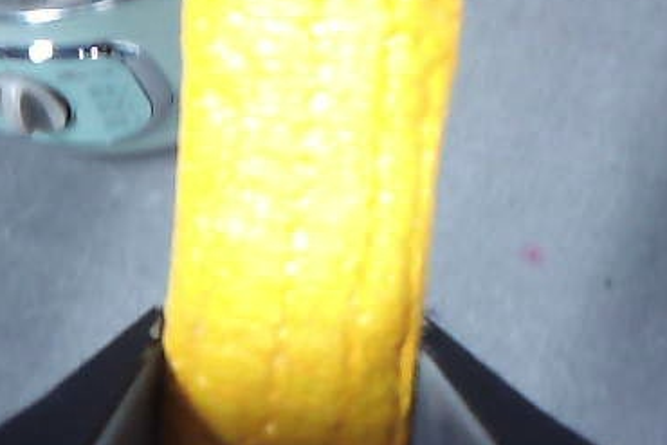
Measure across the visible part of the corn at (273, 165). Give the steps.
Real size ≈ 3.3 cm
Endpoints: (179, 159), (437, 177)
Size in the image = √((437 − 179)² + (177 − 159)²) = 259 px
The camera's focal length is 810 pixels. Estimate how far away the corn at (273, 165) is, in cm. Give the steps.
Depth = focal length × real size / size in the image = 810 × 3.3 / 259 = 10.3 cm
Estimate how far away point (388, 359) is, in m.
0.103
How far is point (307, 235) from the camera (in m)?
0.098
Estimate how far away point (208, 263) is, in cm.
10.0
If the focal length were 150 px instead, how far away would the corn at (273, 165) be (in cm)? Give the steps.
Depth = focal length × real size / size in the image = 150 × 3.3 / 259 = 1.9 cm
